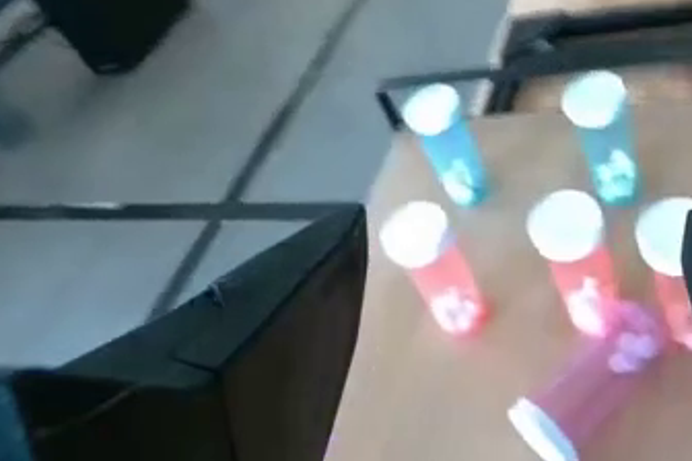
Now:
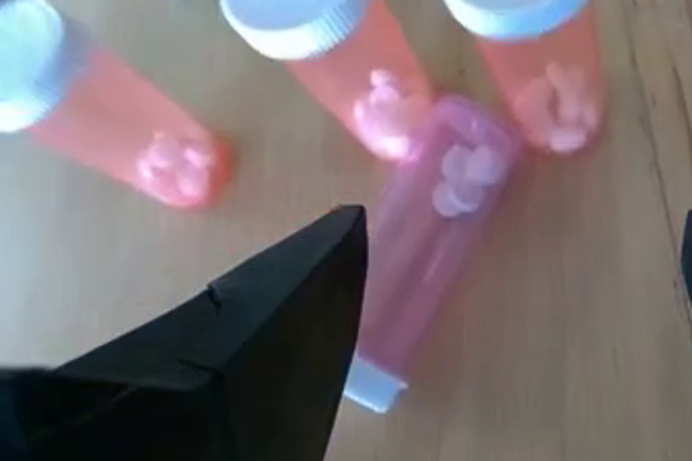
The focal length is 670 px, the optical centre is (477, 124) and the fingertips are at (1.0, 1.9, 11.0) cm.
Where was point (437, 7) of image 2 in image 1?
[632, 248]
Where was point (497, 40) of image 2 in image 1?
[664, 275]
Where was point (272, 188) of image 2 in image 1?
[509, 335]
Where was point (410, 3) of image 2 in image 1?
[614, 241]
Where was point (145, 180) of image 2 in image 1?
[439, 312]
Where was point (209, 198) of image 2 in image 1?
[471, 332]
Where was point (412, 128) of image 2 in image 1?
[603, 316]
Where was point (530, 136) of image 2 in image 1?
[673, 335]
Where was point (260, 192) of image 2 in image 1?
[501, 335]
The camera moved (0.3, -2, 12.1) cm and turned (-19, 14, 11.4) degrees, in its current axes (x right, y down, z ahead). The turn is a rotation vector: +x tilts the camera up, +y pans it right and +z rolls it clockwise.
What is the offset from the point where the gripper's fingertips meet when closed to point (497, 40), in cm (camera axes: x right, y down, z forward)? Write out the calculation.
Same point in image 1: (664, 275)
Lens distortion: small, but the point shifts too little to triangulate reliably
Depth by eye ≈ 10.9 cm
Right of the camera = (x − centre x) × depth / focal length = (497 − 477) × 10.9 / 670 = 0.3 cm
Down from the camera = (y − centre y) × depth / focal length = (40 − 124) × 10.9 / 670 = -1.4 cm
Offset = (right, down, depth) − fingertips = (0.3, -1.4, 10.9) − (1.0, 1.9, 11.0) = (-0.7, -3.3, -0.1) cm
Between the fingers? no
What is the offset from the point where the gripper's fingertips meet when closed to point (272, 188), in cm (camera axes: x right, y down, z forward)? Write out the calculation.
Same point in image 1: (509, 335)
Lens distortion: small
Without the rotation = (509, 335) rotated by (19, -14, -11.4) degrees = (364, 114)
Parallax in x = 364 − 272 = 92 px
Pixels from centre = 364 − 477 = -113 px
Depth = (focal length × move right − pixels from centre × move ahead) / parallax = (670 × 0.3 − (-113) × 12.1) / 92 = (201 − (-1367.3)) / 92 = 1568.3 / 92 = 17.0 cm
Right of the camera = (x − centre x) × depth / focal length = (272 − 477) × 17.0 / 670 = -5.2 cm
Down from the camera = (y − centre y) × depth / focal length = (188 − 124) × 17.0 / 670 = 1.6 cm
Offset = (right, down, depth) − fingertips = (-5.2, 1.6, 17.0) − (1.0, 1.9, 11.0) = (-6.2, -0.3, 6.0) cm
Between the fingers? no
